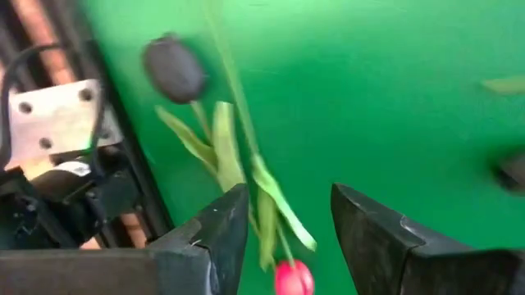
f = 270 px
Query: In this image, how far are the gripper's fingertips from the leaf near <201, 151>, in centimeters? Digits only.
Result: 12.5
